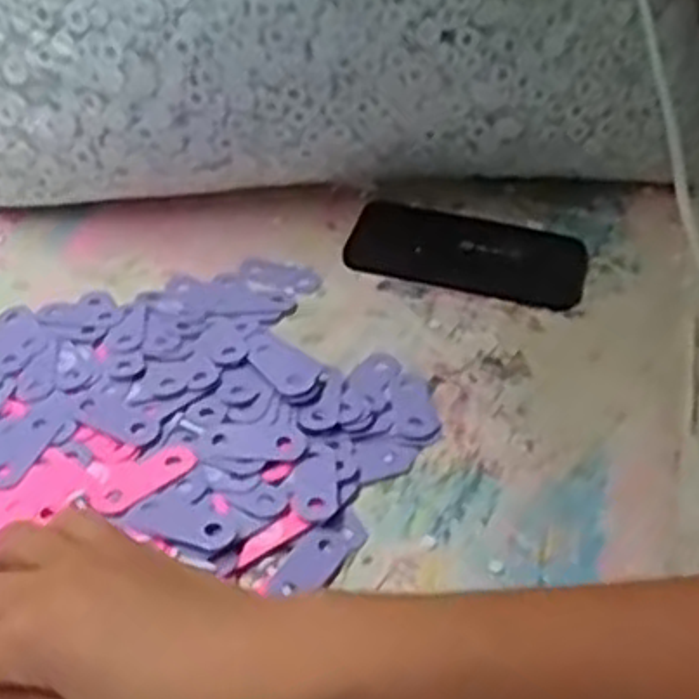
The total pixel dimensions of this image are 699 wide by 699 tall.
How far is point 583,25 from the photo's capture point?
70.9 centimetres

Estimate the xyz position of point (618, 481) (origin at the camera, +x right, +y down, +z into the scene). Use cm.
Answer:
(15.3, 7.5, 61.9)

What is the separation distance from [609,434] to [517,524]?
0.094 meters

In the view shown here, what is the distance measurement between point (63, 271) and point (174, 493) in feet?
0.773

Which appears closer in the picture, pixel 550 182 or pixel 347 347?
pixel 347 347

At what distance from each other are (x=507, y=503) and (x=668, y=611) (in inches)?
7.72

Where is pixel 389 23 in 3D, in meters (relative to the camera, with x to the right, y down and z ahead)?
(0.024, -0.198, 0.670)

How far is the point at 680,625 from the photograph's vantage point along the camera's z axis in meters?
0.406

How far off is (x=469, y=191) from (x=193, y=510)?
1.182 feet

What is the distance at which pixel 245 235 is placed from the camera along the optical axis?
0.792m

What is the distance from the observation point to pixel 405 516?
0.597 meters

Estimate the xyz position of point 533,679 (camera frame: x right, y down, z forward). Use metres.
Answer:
(0.068, 0.122, 0.401)

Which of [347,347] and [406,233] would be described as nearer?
[347,347]

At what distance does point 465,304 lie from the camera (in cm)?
73.9

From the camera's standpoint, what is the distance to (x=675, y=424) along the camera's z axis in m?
0.655

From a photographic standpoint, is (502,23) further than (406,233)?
No

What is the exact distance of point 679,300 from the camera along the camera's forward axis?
74.6cm

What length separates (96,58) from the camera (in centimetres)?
68.6

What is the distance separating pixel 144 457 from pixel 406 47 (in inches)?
11.68

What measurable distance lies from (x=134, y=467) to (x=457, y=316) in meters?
0.244

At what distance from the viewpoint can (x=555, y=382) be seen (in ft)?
2.222
